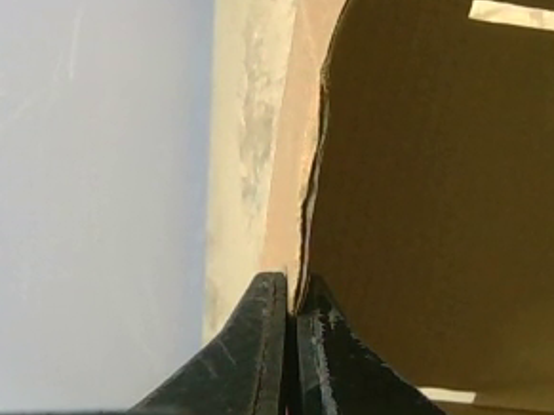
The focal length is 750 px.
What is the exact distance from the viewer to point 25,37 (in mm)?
637

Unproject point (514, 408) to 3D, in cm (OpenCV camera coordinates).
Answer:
(7.3, 6.2, 22.8)

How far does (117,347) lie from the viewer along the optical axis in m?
0.69

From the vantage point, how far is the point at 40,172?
0.65m

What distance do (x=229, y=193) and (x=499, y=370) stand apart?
0.40 metres

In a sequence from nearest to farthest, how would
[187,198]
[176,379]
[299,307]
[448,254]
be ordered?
[176,379] < [299,307] < [448,254] < [187,198]

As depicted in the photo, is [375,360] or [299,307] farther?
[299,307]

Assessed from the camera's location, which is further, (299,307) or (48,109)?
(48,109)

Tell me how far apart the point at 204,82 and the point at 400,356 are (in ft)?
1.66

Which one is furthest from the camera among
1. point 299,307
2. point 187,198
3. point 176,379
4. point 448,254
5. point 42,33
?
point 187,198

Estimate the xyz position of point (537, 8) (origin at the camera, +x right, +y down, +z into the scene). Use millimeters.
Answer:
(60, -46, 171)

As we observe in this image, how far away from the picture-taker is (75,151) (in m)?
0.66

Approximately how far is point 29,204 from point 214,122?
17.4 centimetres

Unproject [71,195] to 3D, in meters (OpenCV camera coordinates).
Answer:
(-0.179, -0.011, 0.660)

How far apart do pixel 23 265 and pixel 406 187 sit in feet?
1.73

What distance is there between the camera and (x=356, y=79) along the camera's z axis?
0.18 meters

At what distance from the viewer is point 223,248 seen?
24.26 inches

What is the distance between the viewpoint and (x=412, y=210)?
0.20m

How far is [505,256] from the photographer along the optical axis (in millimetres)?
201

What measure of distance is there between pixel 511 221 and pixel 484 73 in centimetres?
4.2

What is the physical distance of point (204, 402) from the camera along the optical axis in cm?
8.5

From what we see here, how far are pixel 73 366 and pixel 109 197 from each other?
0.15 meters

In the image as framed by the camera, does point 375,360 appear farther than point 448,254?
No
